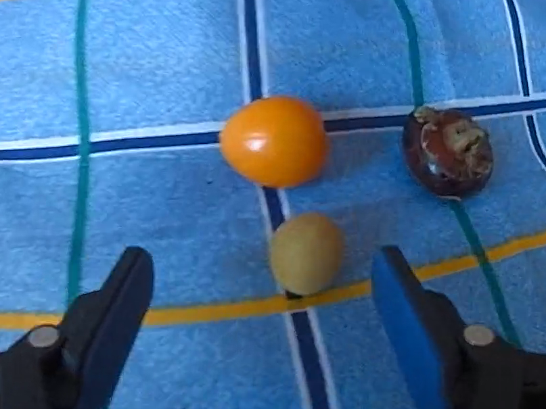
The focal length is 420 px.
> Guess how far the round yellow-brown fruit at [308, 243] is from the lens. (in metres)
Its depth is about 0.128 metres.
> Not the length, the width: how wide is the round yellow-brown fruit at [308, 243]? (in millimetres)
I'd estimate 24 millimetres.
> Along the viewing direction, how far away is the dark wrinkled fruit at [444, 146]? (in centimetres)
That's 15.8 centimetres.
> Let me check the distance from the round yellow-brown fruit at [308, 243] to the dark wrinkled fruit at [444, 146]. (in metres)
Just about 0.074 metres.
